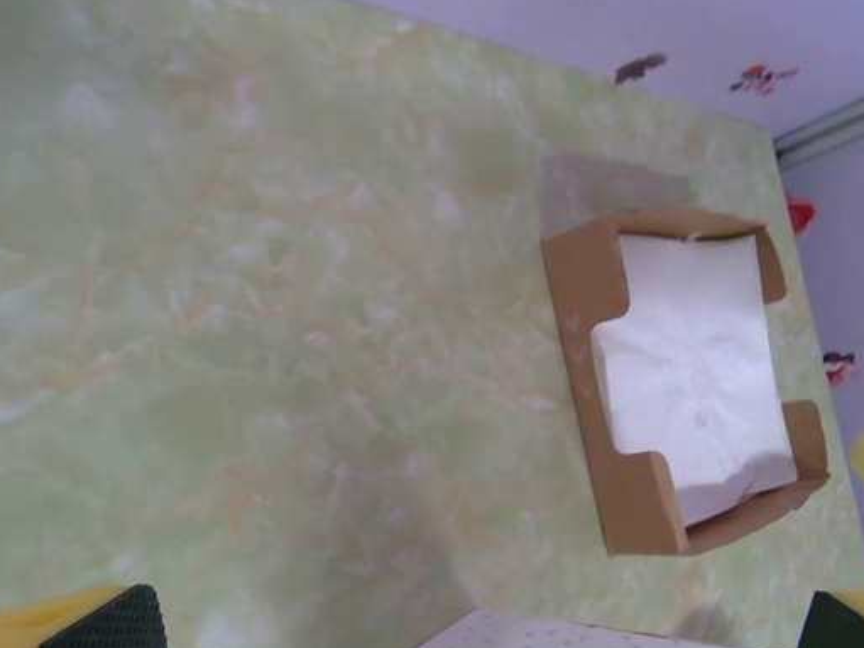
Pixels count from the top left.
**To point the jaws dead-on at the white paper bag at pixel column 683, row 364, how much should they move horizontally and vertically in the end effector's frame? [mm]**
right by 143 millimetres and down by 153 millimetres

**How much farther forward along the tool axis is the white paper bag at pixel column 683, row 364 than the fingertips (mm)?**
349 millimetres

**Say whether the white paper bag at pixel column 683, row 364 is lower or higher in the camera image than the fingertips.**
higher

